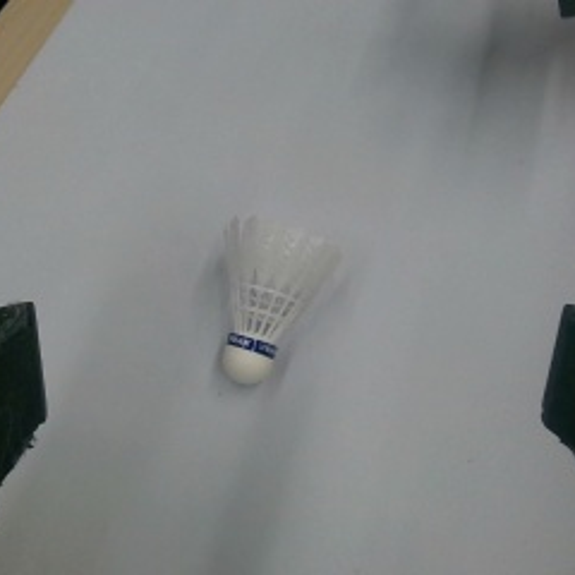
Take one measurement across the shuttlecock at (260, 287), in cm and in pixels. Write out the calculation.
Physical size ≈ 7.9 cm
Edges: (221, 367), (291, 227)
Size in pixels = √((291 − 221)² + (367 − 227)²) = 157 px
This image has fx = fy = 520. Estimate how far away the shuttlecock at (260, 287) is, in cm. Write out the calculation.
Depth = focal length × physical size ÷ size in pixels = 520 × 7.9 ÷ 157 = 26.2 cm
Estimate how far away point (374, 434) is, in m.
0.26
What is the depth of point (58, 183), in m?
0.38
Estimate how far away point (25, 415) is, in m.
0.08
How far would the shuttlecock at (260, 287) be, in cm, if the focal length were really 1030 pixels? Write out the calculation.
Depth = focal length × physical size ÷ size in pixels = 1030 × 7.9 ÷ 157 = 51.8 cm
